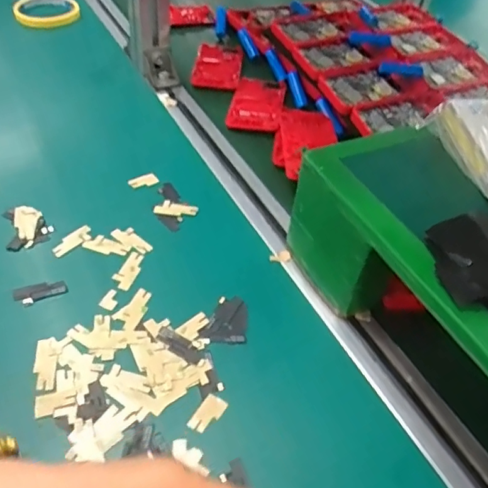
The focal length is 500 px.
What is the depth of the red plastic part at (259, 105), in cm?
62.4
